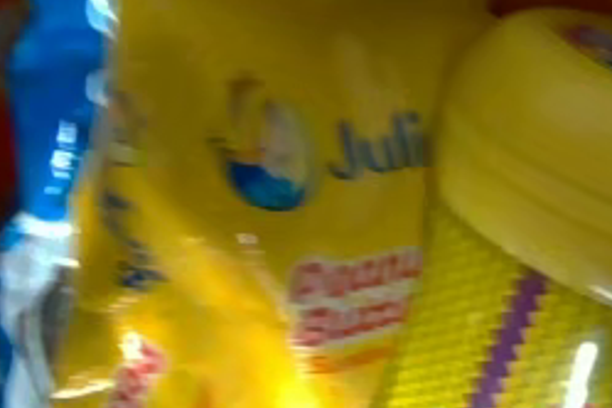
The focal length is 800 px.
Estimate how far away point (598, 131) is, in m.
0.082
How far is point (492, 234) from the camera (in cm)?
8.7
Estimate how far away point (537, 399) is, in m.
0.090
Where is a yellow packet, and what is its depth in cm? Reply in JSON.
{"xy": [298, 20], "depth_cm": 8.3}
